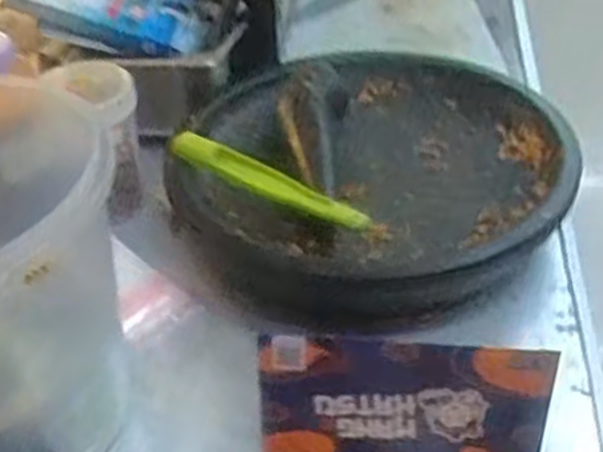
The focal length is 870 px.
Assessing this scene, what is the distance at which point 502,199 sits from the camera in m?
0.80

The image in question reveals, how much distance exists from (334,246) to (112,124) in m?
0.27

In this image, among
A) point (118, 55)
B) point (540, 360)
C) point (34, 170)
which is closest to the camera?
point (540, 360)

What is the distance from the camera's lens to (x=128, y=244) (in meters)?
0.80

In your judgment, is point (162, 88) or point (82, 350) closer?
point (82, 350)

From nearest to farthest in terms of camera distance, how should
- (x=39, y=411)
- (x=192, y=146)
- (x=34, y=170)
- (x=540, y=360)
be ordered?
(x=540, y=360) < (x=39, y=411) < (x=34, y=170) < (x=192, y=146)

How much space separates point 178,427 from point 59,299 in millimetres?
136

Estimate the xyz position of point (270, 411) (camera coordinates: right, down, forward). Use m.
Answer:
(-0.020, 0.118, 0.548)

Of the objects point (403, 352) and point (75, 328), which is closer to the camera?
point (403, 352)

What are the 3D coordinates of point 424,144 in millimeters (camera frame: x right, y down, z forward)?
(117, -77, 861)

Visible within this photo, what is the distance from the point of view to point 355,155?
2.739ft

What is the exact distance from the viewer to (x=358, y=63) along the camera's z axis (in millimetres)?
962

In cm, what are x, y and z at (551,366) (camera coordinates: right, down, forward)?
(14.2, 8.1, 51.0)

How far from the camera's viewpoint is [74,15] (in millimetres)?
897

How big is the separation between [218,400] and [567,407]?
0.27 meters

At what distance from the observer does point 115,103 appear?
0.84 m

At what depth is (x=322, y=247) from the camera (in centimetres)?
74.5

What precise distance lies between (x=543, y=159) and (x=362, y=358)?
39.0 cm

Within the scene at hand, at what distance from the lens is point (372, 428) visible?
0.55 meters

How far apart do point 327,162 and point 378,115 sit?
0.10 meters

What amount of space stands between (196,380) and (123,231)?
0.645ft

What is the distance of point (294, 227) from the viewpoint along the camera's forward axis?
764 millimetres

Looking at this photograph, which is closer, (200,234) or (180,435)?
(180,435)
